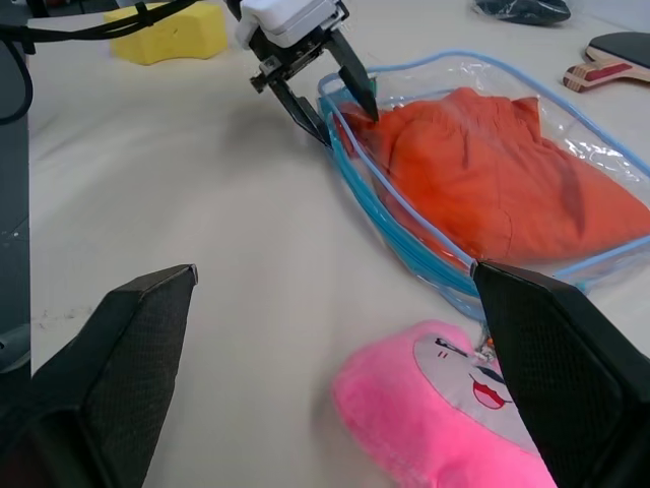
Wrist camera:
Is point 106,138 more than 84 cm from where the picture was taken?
No.
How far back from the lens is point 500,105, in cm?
Its depth is about 33.8 cm.
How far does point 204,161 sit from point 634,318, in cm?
Straight line: 31.4 cm.
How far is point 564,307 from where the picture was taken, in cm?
Depth: 6.8 cm.
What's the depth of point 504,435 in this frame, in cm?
It's roughly 13.5 cm from the lens.
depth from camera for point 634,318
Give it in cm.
It's about 22.8 cm away.
